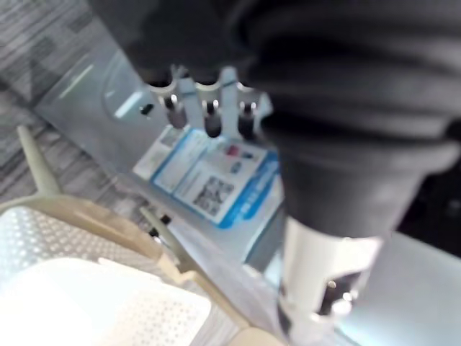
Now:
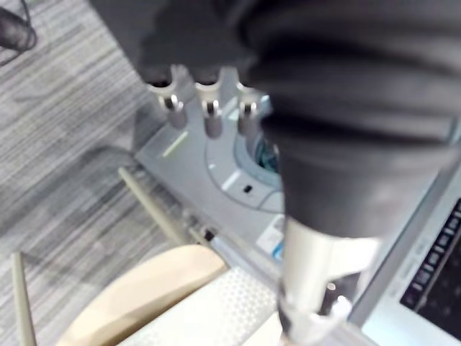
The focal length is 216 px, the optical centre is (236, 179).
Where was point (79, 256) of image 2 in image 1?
out of view
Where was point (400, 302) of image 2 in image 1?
hidden
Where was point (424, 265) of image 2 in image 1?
hidden
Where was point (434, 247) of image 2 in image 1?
hidden
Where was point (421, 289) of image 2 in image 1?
hidden
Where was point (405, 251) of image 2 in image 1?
hidden
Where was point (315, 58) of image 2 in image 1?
on the gripper
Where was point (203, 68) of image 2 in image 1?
on the gripper
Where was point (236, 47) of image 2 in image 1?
on the gripper
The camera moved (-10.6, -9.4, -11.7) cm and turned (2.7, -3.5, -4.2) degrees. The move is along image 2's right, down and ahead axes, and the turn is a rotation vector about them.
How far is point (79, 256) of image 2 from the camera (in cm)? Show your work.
Match in image 1: out of view, so can't triangulate
Depth ~ 65.7 cm
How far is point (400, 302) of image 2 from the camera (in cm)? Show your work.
Match in image 1: hidden, so can't triangulate
Depth ~ 21.5 cm
